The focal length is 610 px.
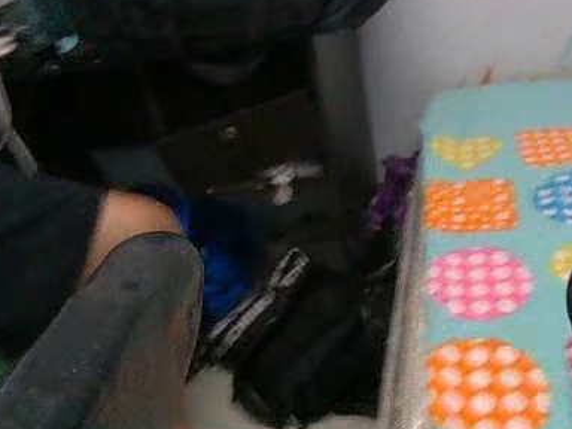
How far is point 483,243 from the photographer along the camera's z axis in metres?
0.786

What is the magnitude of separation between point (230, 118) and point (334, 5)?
0.250 metres

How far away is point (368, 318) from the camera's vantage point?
102.2 cm

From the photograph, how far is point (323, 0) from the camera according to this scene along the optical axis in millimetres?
881

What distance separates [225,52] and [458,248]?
0.465m

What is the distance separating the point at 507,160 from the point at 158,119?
58.7cm

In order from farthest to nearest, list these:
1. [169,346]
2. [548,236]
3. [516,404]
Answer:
[548,236] > [516,404] > [169,346]

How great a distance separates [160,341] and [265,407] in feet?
3.580

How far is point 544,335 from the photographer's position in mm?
619

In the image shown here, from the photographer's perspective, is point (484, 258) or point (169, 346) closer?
point (169, 346)

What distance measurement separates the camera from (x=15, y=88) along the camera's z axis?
1.084 metres

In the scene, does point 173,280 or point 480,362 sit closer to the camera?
point 173,280

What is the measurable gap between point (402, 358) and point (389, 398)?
0.048m

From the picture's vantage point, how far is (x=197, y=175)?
1.086 meters

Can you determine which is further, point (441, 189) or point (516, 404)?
point (441, 189)

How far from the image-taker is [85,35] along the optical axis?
1018 mm

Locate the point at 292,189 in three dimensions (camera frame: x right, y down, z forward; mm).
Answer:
(14, -42, 1067)

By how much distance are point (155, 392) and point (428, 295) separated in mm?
670

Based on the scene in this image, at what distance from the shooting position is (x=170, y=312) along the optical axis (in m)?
0.084

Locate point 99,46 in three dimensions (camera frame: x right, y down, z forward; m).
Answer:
(-0.298, -0.269, 1.013)

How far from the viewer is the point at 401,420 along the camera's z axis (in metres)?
0.574

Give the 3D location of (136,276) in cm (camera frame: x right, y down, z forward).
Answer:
(-2.0, 0.8, 8.4)

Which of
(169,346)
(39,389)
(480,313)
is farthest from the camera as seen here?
(480,313)
